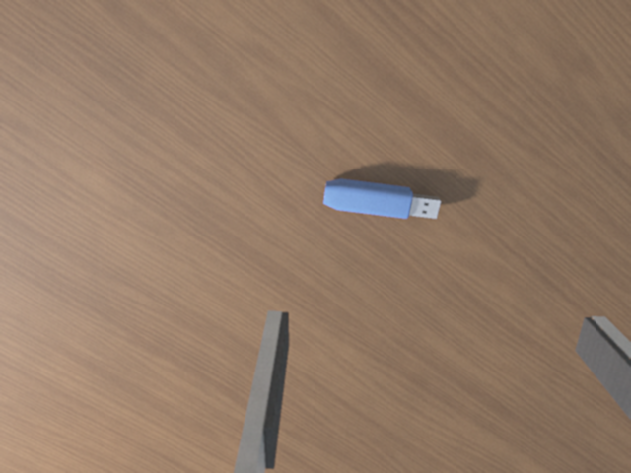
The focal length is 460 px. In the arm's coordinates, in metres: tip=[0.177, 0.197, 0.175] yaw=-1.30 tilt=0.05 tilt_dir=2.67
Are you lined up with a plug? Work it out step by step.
Plug: pixel (379, 199)
Spot straight below the gripper: (398, 206)
Error right in the image: about -0.008 m
Error up in the image: about 0.002 m
Image right, in the arm's axes = (cos(yaw), sin(yaw)) = (cos(-1.30), sin(-1.30)) = (0.267, -0.964)
Image up, in the arm's axes = (-sin(yaw), cos(yaw)) = (0.964, 0.267)
Move = error right * image right + error up * image up = -0.008 * (0.267, -0.964) + 0.002 * (0.964, 0.267) = (0.000, 0.008) m
Goal = tip + move = (0.177, 0.197) + (0.000, 0.008) = (0.177, 0.205) m
Distance to move = sqrt(0.000^2 + 0.008^2) = 0.008 m
Lined up (within 0.02 m)? 0.008 < 0.02, so yes
